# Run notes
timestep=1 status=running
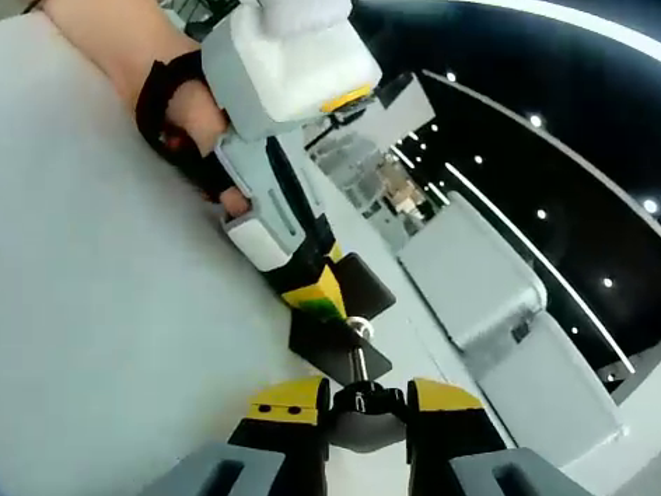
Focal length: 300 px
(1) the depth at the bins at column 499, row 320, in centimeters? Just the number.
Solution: 65
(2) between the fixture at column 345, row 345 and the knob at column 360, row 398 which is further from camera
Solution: fixture
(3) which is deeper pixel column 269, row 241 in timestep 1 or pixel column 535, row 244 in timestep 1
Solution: pixel column 535, row 244 in timestep 1
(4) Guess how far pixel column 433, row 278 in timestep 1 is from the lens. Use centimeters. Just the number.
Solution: 79
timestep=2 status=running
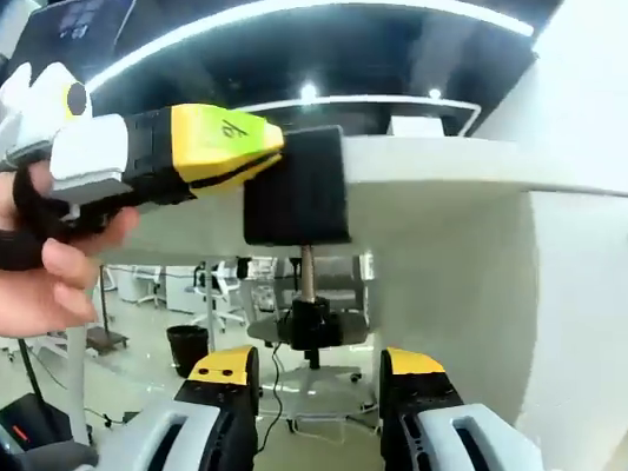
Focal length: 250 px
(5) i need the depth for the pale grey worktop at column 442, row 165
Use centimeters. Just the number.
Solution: 11
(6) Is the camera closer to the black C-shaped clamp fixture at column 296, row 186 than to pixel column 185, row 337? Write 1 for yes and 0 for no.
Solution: 1
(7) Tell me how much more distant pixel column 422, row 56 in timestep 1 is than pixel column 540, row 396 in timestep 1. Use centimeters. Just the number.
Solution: 336
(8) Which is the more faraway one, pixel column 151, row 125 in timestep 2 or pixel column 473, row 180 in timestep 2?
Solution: pixel column 473, row 180 in timestep 2
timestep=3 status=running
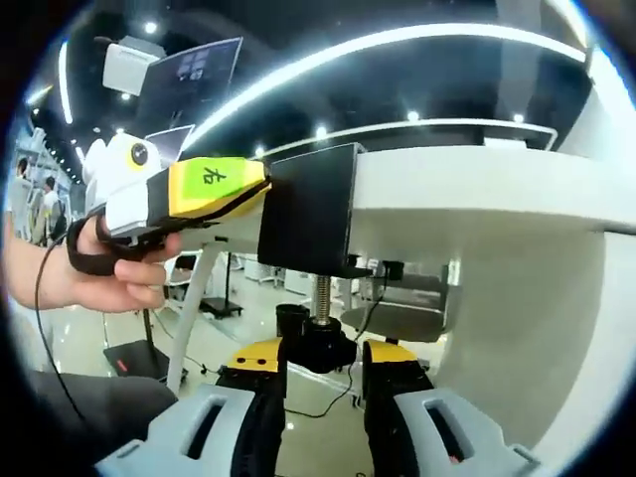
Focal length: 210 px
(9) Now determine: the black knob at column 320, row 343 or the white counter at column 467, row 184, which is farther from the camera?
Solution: black knob
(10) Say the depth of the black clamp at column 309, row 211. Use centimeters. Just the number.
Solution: 8
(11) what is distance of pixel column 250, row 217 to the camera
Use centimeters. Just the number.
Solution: 12
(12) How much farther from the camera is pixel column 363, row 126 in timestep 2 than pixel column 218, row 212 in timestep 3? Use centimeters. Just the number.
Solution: 348
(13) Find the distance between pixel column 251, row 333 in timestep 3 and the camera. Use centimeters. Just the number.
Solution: 144
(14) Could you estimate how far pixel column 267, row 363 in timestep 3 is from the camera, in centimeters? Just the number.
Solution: 8
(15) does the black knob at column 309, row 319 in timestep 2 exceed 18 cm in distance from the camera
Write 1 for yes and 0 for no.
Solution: 0
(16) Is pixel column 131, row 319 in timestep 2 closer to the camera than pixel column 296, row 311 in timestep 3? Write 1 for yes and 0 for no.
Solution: 0
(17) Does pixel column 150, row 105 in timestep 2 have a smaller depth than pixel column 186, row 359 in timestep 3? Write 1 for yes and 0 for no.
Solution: 0
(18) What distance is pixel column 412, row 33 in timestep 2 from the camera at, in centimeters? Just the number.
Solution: 184
